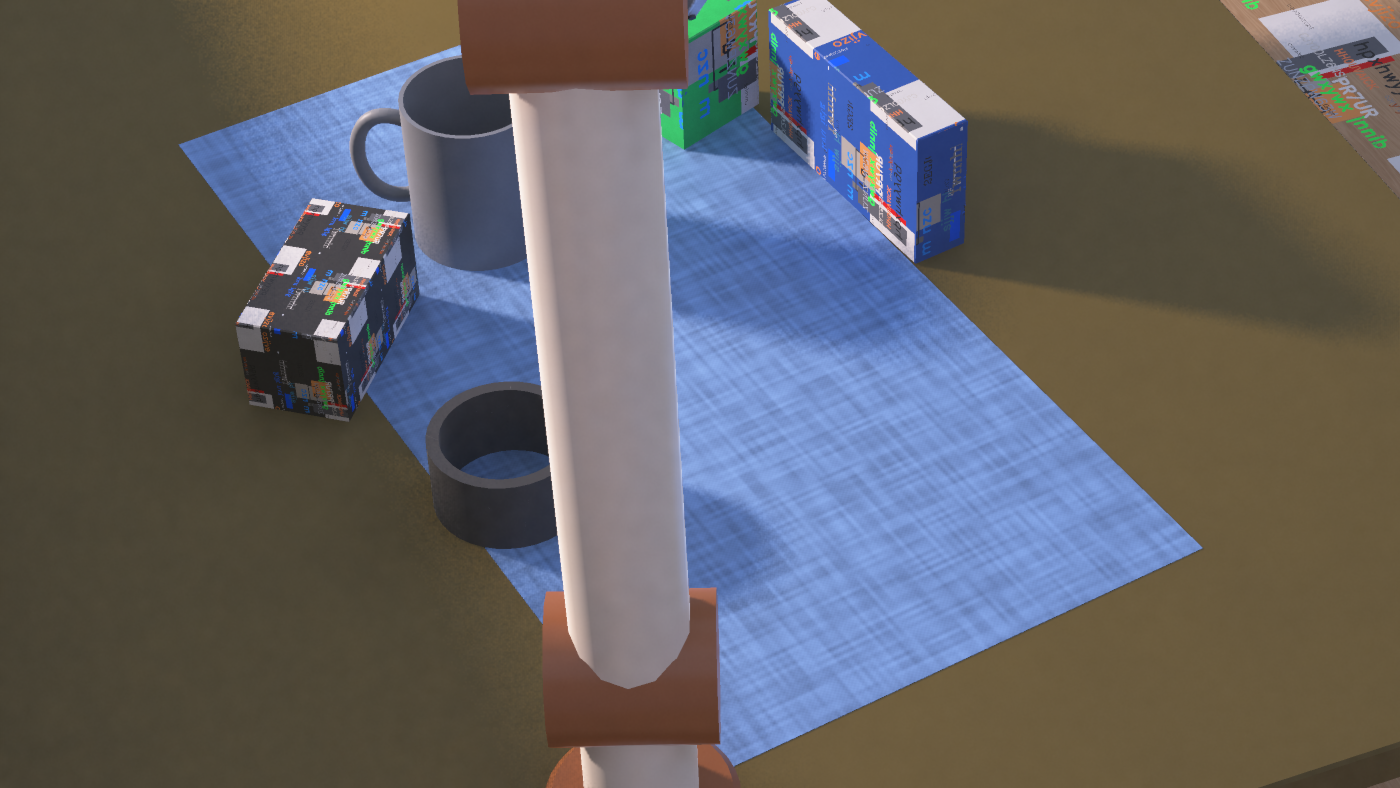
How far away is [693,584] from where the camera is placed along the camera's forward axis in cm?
170.6

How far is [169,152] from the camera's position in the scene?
2.03 metres

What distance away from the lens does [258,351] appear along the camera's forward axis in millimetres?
1799

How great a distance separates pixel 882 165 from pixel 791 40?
4.35 inches

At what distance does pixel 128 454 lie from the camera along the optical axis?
1.80 meters

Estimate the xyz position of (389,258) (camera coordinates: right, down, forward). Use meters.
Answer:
(-0.189, -0.083, 1.839)

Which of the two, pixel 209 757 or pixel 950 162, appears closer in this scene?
pixel 209 757

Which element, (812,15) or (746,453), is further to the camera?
(812,15)

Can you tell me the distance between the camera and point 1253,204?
1945 millimetres

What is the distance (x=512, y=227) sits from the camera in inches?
75.03

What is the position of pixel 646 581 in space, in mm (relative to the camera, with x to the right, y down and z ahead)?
(-25, 86, 1389)

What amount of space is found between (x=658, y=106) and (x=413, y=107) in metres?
0.73

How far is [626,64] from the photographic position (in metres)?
1.14

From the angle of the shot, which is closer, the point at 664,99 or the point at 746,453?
the point at 746,453

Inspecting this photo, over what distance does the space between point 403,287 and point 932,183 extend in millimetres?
335

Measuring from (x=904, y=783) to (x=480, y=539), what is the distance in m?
0.30

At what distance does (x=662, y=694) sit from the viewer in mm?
1448
